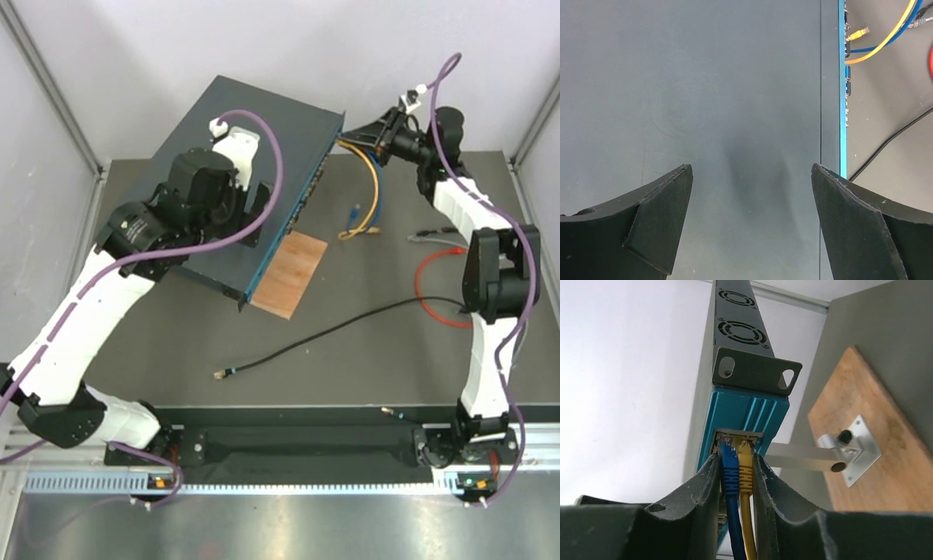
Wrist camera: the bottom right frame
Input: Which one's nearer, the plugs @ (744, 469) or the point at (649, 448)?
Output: The plugs @ (744, 469) is nearer.
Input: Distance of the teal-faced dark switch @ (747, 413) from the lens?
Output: 14.1 cm from the camera.
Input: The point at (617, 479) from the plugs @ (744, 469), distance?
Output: 91.3 cm
